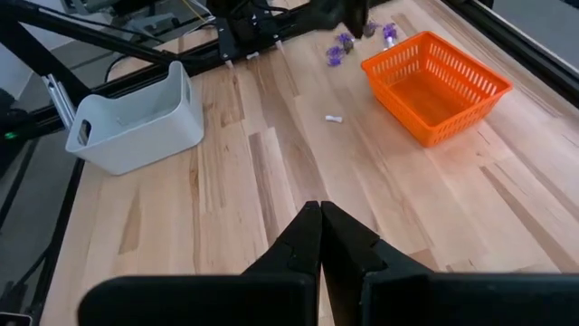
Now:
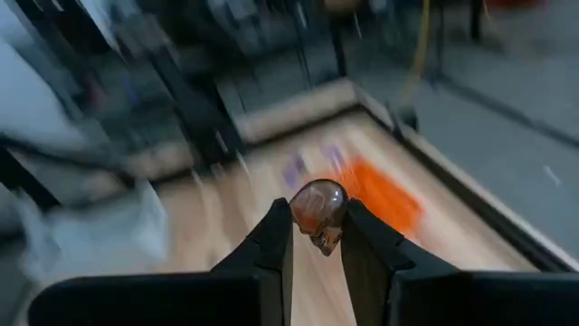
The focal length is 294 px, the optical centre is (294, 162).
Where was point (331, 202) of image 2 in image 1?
moved
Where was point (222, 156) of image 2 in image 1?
[255, 33]
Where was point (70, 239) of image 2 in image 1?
[106, 121]
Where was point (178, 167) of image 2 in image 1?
[210, 47]
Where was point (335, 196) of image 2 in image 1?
moved
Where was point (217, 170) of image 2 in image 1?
[250, 51]
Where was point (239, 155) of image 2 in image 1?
[275, 36]
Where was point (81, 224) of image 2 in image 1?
[115, 106]
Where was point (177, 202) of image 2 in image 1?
[210, 86]
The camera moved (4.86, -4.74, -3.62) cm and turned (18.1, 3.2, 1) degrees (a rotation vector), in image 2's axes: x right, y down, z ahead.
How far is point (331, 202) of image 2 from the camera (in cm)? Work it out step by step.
Match in image 1: it moved, so can't triangulate
Depth: about 10.2 cm
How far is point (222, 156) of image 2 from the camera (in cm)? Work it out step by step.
Match in image 1: (255, 33)
Lens distortion: small
With the camera's turn undone = (255, 33) rotated by (-18.1, -3.2, -1) degrees = (241, 133)
Disparity in y = 133 - 156 = -23 px
Pixels from centre = 133 - 162 = -29 px
Depth = (focal length * move down - pixels from centre * move ahead) / disparity = (294 * (-4.74) - (-29) * (-3.62)) / (-23) = (-1393.56 - 104.98) / (-23) = -1498.54 / (-23) = 65.2 cm
